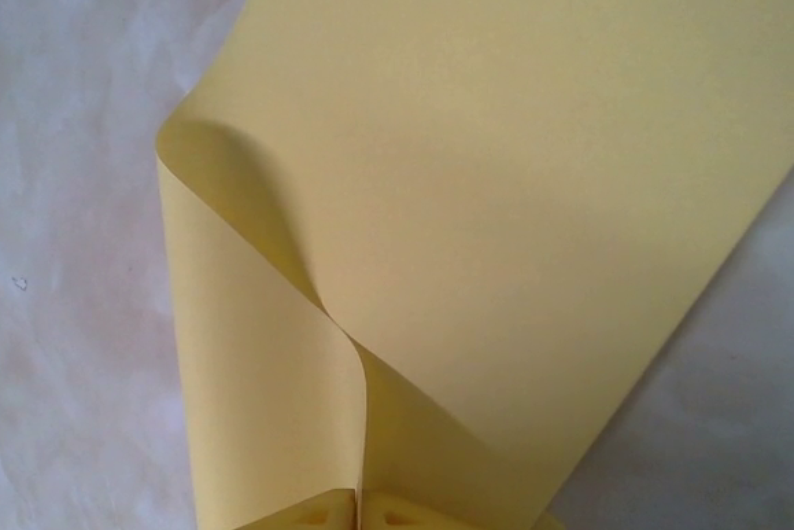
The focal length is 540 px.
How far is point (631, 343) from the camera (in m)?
0.074
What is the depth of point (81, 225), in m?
0.138
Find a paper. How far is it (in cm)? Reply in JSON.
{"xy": [454, 198], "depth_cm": 8.6}
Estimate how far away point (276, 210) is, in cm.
10.4
